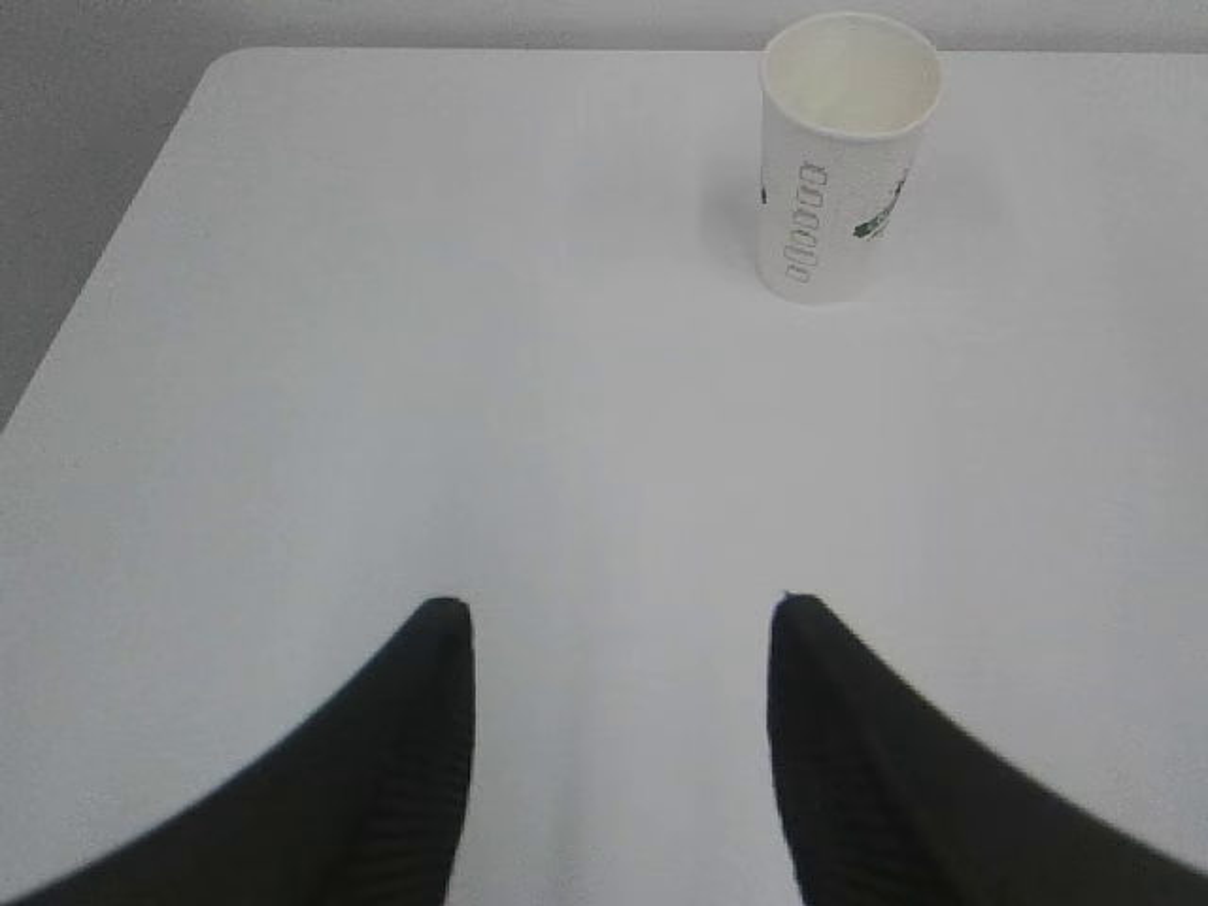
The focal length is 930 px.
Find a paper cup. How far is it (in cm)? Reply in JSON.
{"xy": [854, 80], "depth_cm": 45.5}
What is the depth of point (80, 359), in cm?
47.5
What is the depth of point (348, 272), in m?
0.509
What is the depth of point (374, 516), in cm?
41.3
